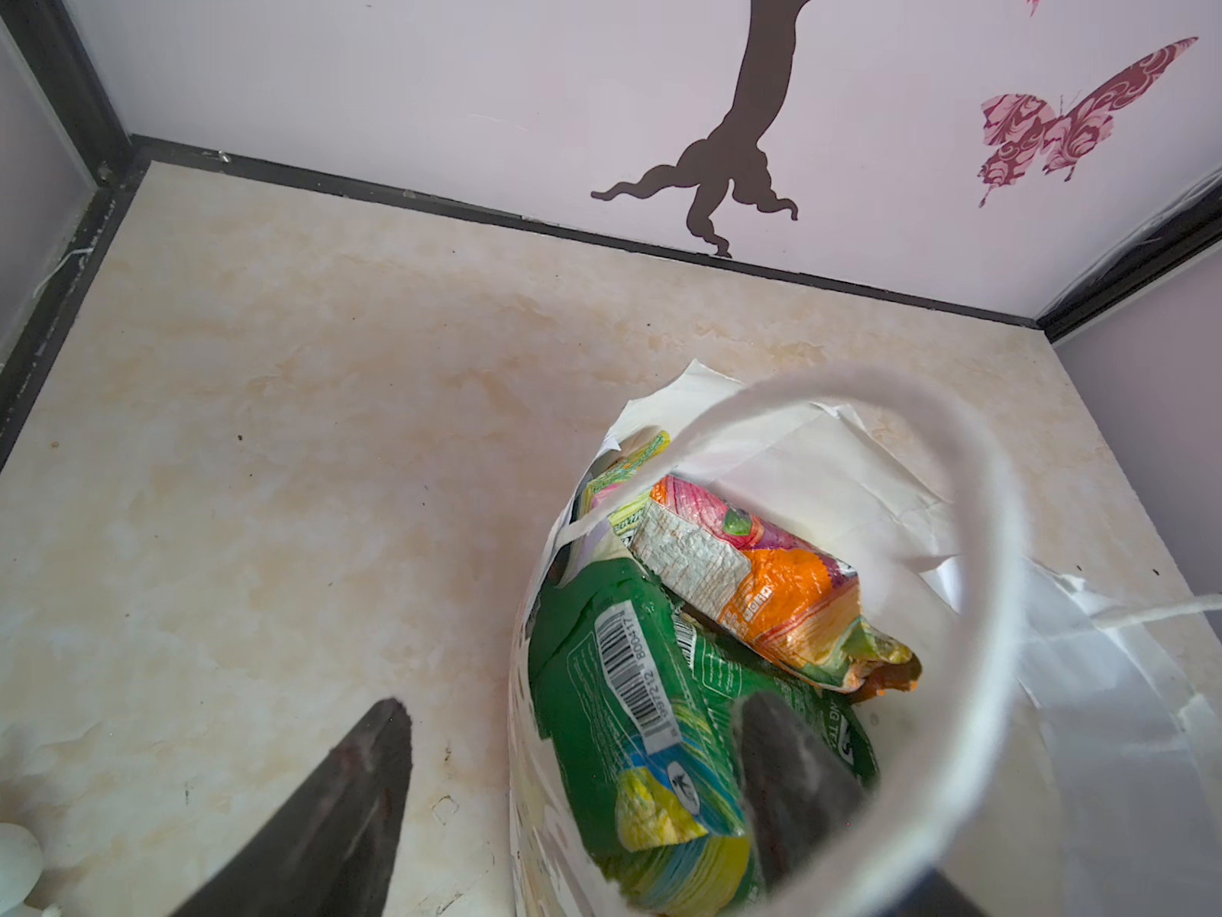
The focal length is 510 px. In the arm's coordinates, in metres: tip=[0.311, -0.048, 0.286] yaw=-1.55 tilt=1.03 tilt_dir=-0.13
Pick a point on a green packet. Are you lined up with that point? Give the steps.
Green packet: pixel (643, 753)
Going straight down, the gripper lands at: (462, 759)
Offset right in the picture: about 0.033 m
Offset up in the picture: about -0.003 m
Picture right, in the arm's axes = (cos(yaw), sin(yaw)) = (cos(-1.55), sin(-1.55)) = (0.021, -1.000)
Picture up, in the arm's axes = (-sin(yaw), cos(yaw)) = (1.000, 0.021)
Move = offset right * picture right + offset up * picture up = 0.033 * (0.021, -1.000) + (-0.003) * (1.000, 0.021) = (-0.002, -0.033) m
Goal = tip + move = (0.311, -0.048) + (-0.002, -0.033) = (0.309, -0.081) m
Length of the move = sqrt((-0.002)^2 + (-0.033)^2) = 0.033 m
Lined up (within 0.02 m)? 0.033 >= 0.02, so no
